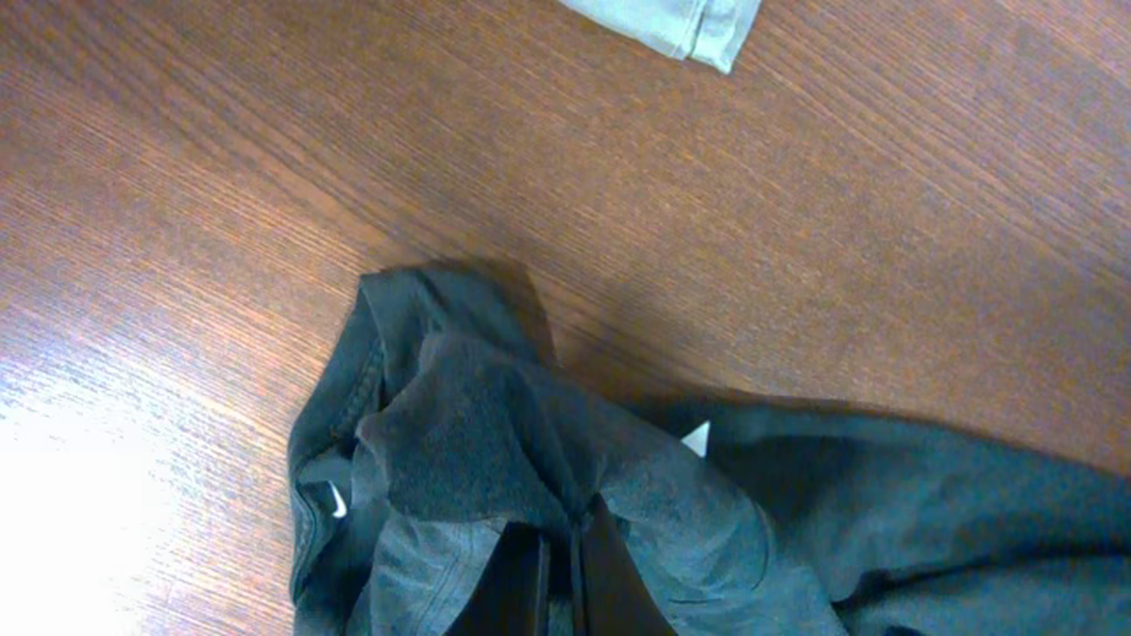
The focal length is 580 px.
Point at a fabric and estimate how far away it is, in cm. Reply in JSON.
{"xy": [697, 29], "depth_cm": 27.9}
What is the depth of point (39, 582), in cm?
25.9
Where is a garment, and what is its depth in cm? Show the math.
Position in the image: (857, 523)
Endpoints: (288, 451), (1024, 451)
Span in the image = 1024 − 288 = 736 px
Real span ≈ 38.4 cm
Depth = focal length × real span ÷ span in the image = 580 × 38.4 ÷ 736 = 30.3 cm
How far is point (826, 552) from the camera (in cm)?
28.9
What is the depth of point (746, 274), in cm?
29.7
